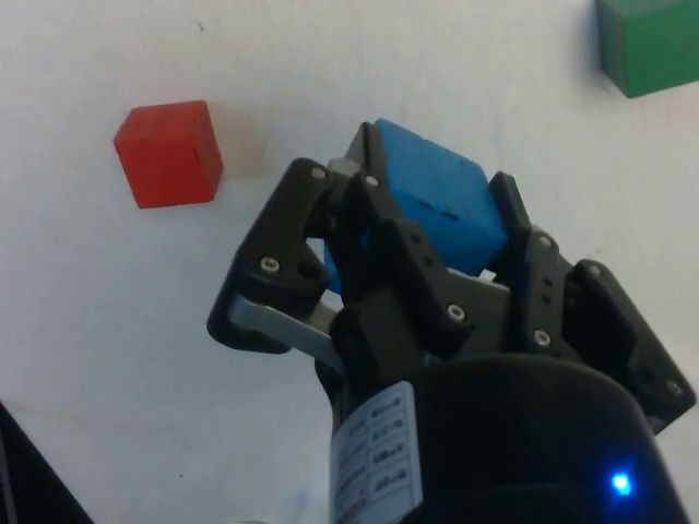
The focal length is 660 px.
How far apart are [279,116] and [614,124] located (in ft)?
0.740

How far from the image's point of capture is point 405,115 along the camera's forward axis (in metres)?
0.445

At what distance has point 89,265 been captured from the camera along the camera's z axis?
1.705 ft

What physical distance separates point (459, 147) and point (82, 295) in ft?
1.046

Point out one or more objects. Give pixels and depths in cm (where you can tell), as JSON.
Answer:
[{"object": "blue cube", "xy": [438, 202]}, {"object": "green cube", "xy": [650, 44], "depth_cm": 37.1}, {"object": "red cube", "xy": [166, 153], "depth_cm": 40.5}]

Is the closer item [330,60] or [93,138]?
[330,60]

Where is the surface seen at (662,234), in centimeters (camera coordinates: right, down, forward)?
(23.4, -3.0, 50.4)

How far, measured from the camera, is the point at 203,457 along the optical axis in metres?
0.664

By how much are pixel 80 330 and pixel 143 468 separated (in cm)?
18.9

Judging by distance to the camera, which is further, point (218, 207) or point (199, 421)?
point (199, 421)

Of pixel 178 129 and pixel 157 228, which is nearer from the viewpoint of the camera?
pixel 178 129

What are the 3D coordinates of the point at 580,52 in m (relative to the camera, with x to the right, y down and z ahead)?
(0.144, -0.139, 0.421)

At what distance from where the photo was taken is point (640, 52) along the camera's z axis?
0.373m

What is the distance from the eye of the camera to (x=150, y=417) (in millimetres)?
628

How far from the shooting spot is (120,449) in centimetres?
65.6

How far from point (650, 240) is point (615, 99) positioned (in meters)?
0.124

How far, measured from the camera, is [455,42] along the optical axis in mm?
416

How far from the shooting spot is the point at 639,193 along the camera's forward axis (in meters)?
0.483
